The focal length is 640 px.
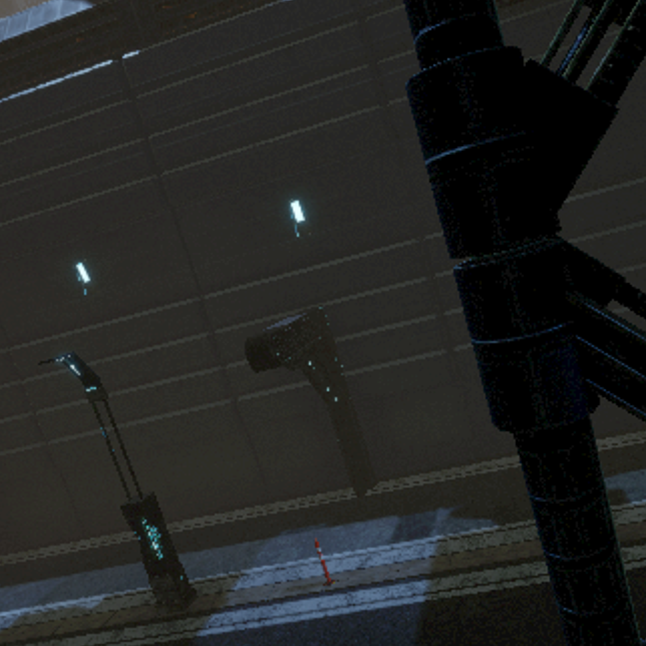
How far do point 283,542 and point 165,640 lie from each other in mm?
3423

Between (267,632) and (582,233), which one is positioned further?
(582,233)

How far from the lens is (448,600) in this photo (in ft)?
34.7

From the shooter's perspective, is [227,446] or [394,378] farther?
[227,446]

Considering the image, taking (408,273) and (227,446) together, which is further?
(227,446)

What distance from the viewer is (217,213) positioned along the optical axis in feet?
55.8

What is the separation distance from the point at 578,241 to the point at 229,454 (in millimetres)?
10857

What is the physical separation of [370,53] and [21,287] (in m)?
11.3

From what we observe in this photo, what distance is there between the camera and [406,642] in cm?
989

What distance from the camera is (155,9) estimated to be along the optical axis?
55.1 feet

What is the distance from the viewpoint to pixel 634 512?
11.2 meters

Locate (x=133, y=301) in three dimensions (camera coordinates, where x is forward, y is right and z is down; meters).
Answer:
(18.23, -4.86, -0.52)

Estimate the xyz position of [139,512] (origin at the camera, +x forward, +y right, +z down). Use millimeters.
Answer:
(13257, -3483, 3749)

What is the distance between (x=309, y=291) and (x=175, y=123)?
5253mm

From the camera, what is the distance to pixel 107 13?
17.3 meters

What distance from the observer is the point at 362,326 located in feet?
53.3

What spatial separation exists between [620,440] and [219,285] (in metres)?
11.0

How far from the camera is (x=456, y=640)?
31.1 ft

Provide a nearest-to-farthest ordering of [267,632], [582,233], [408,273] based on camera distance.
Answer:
[267,632] < [582,233] < [408,273]

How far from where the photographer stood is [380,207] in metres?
15.7

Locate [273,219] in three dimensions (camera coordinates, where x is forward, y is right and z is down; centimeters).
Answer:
(1661, -110, -255)

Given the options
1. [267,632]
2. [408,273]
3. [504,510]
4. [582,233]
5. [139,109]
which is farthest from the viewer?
[139,109]

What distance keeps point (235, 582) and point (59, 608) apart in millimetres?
4611
